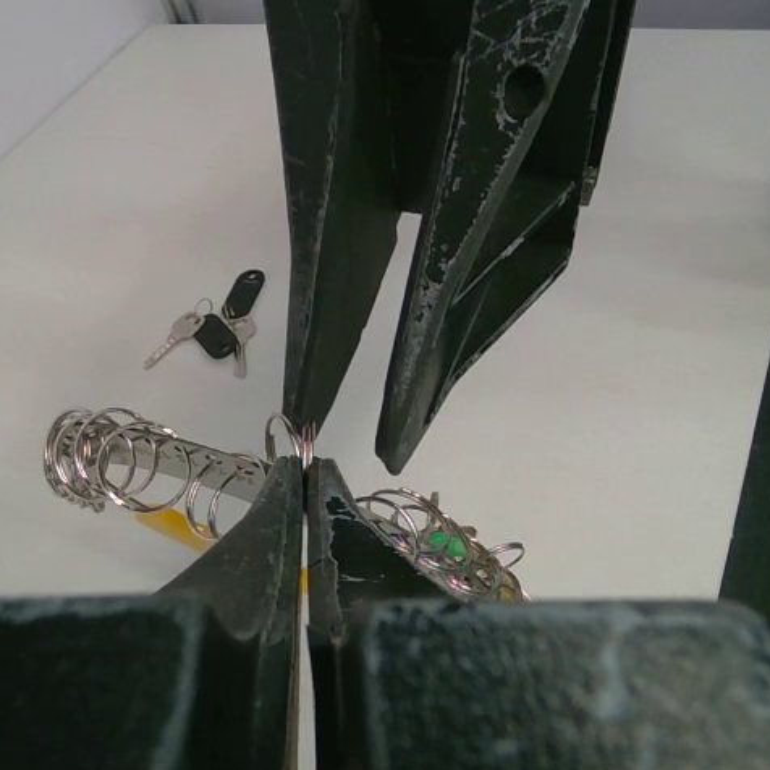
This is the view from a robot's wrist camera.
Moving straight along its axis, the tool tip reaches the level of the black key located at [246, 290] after 28.8 centimetres.
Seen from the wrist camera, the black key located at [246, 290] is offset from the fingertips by 4.6 centimetres to the left.
